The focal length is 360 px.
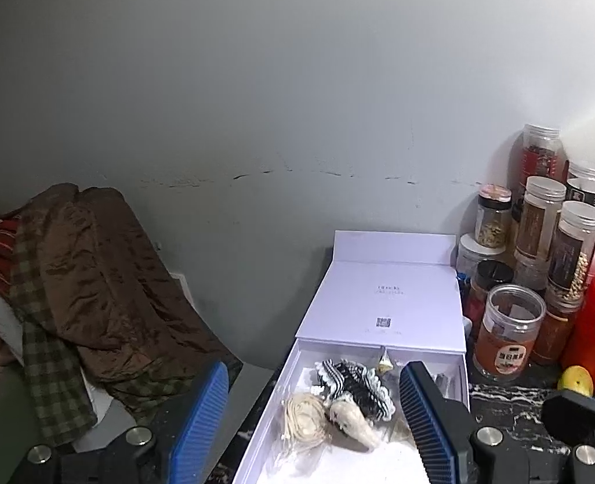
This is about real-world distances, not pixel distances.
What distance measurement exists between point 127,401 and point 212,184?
1.761ft

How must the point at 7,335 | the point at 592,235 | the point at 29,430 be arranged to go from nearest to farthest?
1. the point at 592,235
2. the point at 7,335
3. the point at 29,430

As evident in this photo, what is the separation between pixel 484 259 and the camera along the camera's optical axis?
0.507m

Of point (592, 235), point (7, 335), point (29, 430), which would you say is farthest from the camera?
point (29, 430)

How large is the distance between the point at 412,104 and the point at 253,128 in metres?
0.300

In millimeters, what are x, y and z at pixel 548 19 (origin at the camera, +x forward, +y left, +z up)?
(362, -375, 355)

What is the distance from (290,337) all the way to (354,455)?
21.13 inches

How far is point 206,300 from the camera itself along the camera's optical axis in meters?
0.946

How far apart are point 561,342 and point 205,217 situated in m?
0.749

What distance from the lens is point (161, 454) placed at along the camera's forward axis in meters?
0.067

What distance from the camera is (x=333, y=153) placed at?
2.044 ft

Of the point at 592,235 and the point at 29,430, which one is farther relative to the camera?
the point at 29,430

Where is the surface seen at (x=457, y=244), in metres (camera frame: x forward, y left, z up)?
(0.591, -0.284, 0.000)

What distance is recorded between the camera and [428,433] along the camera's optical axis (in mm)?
81

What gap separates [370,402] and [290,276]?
18.21 inches

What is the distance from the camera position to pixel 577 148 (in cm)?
41.7

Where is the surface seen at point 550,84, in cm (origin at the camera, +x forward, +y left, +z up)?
(41.1, -38.5, 25.6)

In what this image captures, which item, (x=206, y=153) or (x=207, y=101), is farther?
(x=206, y=153)

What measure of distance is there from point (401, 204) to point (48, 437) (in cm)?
82.6

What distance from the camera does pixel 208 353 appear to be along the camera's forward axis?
875 mm

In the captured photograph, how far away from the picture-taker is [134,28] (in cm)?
65.0

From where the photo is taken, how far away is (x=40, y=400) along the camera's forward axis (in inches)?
20.16

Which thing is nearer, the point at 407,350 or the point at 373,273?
the point at 407,350
